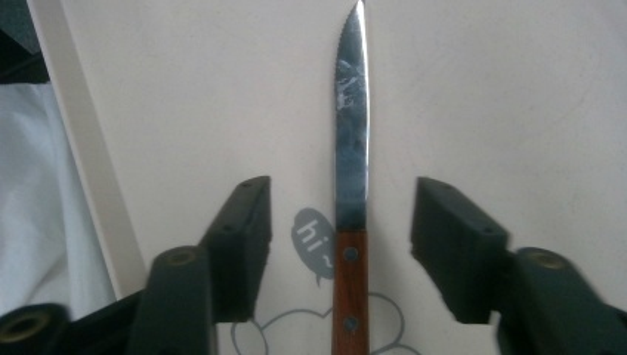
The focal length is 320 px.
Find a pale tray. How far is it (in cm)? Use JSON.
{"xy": [479, 89], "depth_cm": 14.5}
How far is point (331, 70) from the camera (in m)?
0.151
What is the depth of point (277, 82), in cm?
15.2
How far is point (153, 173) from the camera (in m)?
0.151
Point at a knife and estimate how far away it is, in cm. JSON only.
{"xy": [351, 170], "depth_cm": 13.9}
